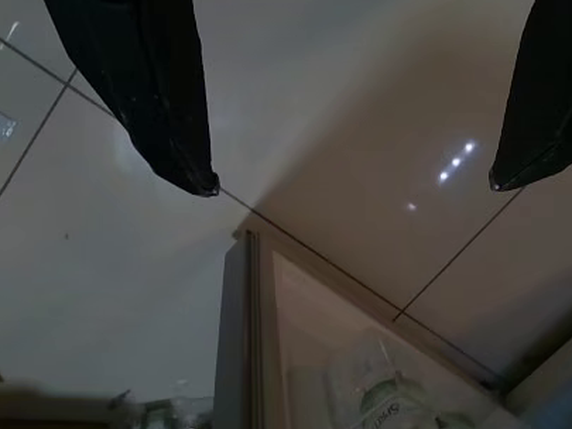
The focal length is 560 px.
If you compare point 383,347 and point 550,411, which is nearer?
point 383,347

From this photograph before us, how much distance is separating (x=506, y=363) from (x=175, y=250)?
63.3cm

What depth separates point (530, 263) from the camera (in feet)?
2.95

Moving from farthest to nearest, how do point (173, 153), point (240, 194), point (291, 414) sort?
point (240, 194) > point (291, 414) > point (173, 153)

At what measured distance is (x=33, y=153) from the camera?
731mm

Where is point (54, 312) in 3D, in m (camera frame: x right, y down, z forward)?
(-0.342, 0.146, 0.826)

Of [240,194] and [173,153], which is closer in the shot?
[173,153]

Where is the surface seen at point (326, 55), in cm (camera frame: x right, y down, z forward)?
(5.1, -19.8, 71.3)

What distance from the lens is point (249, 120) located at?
2.420ft

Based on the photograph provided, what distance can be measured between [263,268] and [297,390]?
0.21m

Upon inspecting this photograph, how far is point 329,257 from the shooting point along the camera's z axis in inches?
32.99

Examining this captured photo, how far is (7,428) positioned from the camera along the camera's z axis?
0.86 meters

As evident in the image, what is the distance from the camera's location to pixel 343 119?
29.85 inches

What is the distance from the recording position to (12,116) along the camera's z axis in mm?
710

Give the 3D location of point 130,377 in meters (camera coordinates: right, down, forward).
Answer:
(-0.247, 0.259, 0.878)

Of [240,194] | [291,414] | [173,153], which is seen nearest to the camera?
[173,153]

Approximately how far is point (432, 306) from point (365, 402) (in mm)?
523

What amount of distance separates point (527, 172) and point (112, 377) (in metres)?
0.88

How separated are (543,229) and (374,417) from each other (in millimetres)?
588

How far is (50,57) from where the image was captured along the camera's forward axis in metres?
0.69

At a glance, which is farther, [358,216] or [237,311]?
[358,216]

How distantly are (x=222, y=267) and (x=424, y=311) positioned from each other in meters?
0.35

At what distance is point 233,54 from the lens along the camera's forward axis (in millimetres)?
700
